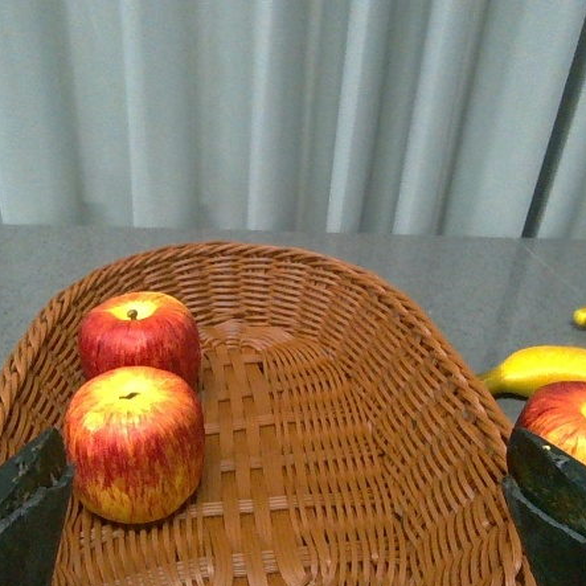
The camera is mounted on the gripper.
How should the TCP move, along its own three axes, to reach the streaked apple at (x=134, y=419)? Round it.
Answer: Measured from the fingertips in gripper coordinates, the streaked apple at (x=134, y=419) lies 5 cm left, 8 cm down and 10 cm forward.
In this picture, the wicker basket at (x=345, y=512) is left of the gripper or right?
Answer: The wicker basket at (x=345, y=512)? right.
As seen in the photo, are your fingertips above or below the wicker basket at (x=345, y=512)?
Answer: In the photo, the fingertips are above the wicker basket at (x=345, y=512).
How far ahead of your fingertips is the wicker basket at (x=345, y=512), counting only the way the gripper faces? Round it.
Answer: Estimated 10 cm.
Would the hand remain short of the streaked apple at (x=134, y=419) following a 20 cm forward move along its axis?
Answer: No.
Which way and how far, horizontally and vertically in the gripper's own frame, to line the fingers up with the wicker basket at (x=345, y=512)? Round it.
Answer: Aligning the claw with the wicker basket at (x=345, y=512) in gripper coordinates takes 5 cm right and 14 cm down.
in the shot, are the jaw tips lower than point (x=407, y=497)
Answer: No.
